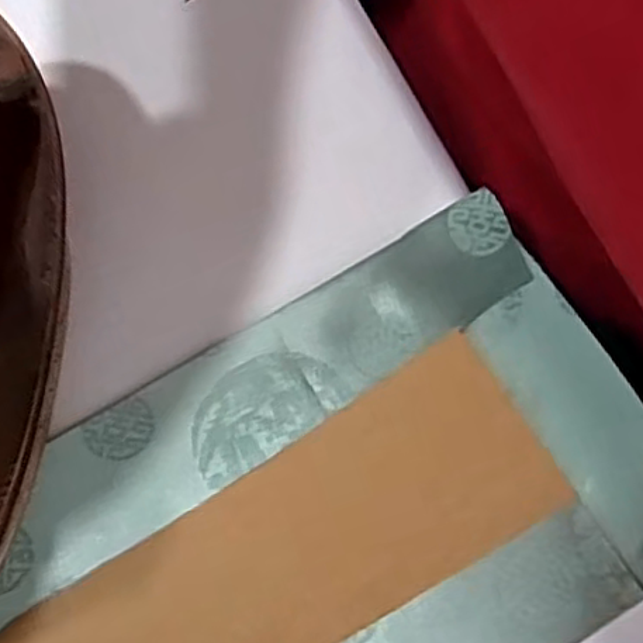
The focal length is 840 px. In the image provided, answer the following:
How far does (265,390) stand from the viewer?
313mm

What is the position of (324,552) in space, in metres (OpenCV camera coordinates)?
(0.000, 0.082, 0.299)

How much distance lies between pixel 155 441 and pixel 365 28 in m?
0.205

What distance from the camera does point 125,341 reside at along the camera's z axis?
0.319m

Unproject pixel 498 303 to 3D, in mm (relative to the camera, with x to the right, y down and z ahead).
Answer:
(68, -7, 334)

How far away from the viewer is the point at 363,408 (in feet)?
1.034

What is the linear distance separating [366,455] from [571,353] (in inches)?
3.59

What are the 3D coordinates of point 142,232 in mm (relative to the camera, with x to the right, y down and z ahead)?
(-72, -35, 330)

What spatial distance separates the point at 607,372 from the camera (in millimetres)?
338

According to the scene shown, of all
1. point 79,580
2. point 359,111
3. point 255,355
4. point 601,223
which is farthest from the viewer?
point 359,111

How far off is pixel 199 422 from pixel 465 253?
4.82 inches

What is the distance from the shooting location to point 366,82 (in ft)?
1.189

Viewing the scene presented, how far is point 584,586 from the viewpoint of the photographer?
0.994 ft

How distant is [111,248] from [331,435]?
11.3 centimetres

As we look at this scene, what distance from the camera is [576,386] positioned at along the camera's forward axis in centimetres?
33.4

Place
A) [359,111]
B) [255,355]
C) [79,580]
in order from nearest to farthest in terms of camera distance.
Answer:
[79,580]
[255,355]
[359,111]

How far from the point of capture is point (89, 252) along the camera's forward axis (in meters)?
0.328

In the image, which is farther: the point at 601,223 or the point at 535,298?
the point at 535,298

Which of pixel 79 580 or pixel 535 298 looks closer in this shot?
pixel 79 580

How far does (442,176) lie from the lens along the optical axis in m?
0.348

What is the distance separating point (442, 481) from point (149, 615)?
4.53 inches
